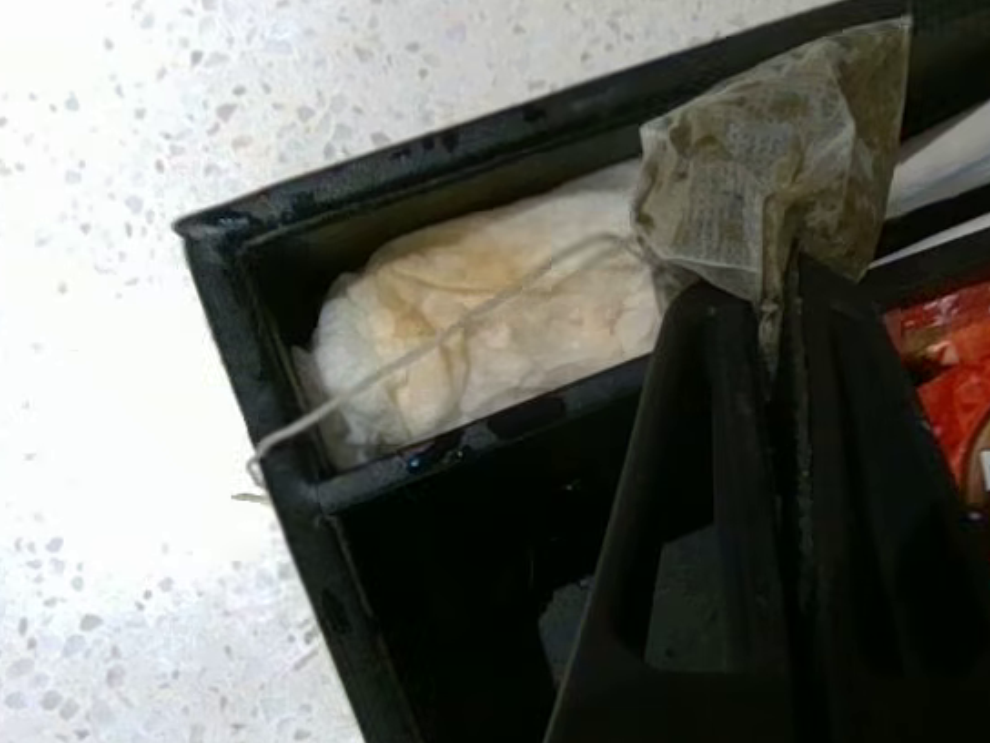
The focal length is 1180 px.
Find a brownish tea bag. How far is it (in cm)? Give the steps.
Pixel: (777, 161)
Endpoints: (653, 266), (899, 130)
Span in the image = √((899 − 653)² + (266 − 130)²) = 281 px
True span ≈ 3.4 cm
Distance = focal length × true span / span in the image = 1180 × 3.4 / 281 = 14.3 cm
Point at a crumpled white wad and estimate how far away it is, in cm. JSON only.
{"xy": [461, 294], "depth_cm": 15.1}
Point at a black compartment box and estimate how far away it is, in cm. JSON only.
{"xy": [359, 563], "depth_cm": 14.6}
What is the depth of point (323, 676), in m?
0.217
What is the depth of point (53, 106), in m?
0.229
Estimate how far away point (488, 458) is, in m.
0.149
